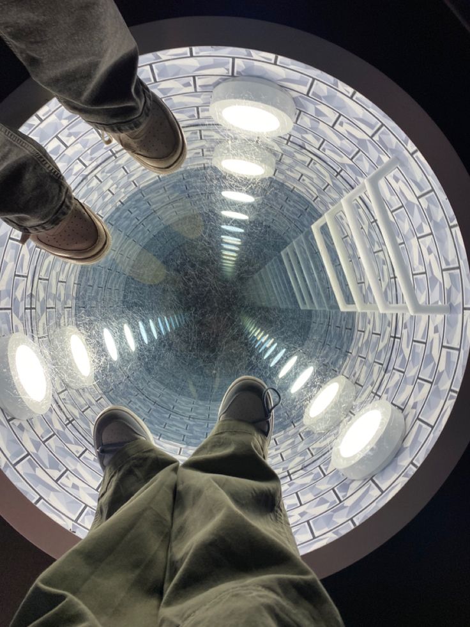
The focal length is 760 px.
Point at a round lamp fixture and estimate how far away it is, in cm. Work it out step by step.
Pixel: (369, 441)
Endpoints: (342, 472), (396, 408)
Apparent size = √((396 - 342)² + (472 - 408)²) = 84 px
Real size ≈ 16.0 cm
Depth = focal length · real size / apparent size = 760 · 16.0 / 84 = 144.8 cm
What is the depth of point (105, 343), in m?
1.759
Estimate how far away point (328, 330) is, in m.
1.820
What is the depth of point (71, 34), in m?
0.950
